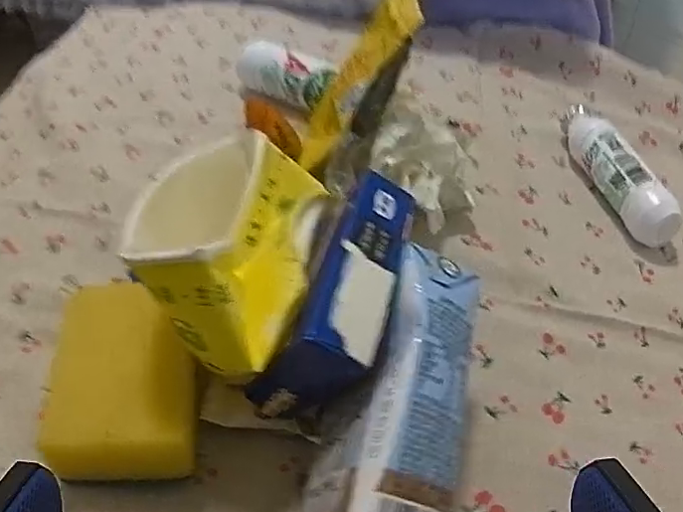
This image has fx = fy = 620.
If someone who confuses left with right were asked to point at the object on the left here, which would they point at, the yellow sponge or the yellow wrapper?
The yellow wrapper.
Using the usual image convention with the origin at the top-left corner, which has a greater row index: the yellow sponge or the yellow wrapper?
The yellow sponge.
If the two objects switched spots, which would shift right in the camera's view, the yellow wrapper or the yellow sponge?
The yellow sponge.
